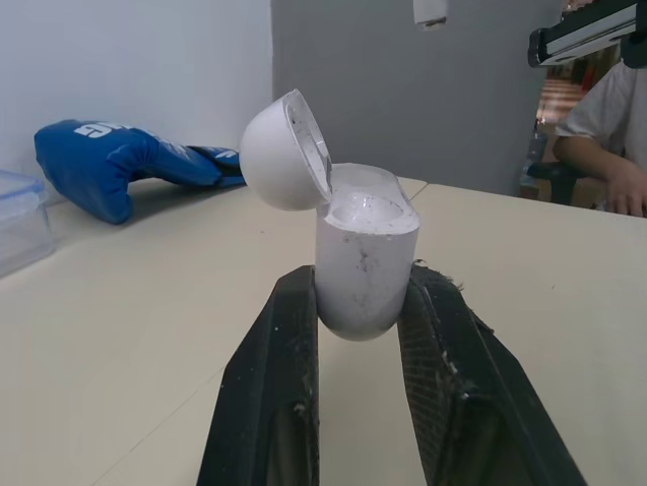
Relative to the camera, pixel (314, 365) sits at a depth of 0.063 m.
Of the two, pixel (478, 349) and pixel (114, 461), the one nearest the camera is pixel (478, 349).
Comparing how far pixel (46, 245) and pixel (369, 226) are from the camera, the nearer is pixel (369, 226).
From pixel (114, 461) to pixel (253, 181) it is 0.189 m.
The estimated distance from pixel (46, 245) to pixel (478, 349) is 0.435 m.
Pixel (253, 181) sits 0.077 m from the camera.
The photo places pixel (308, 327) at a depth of 0.069 m.
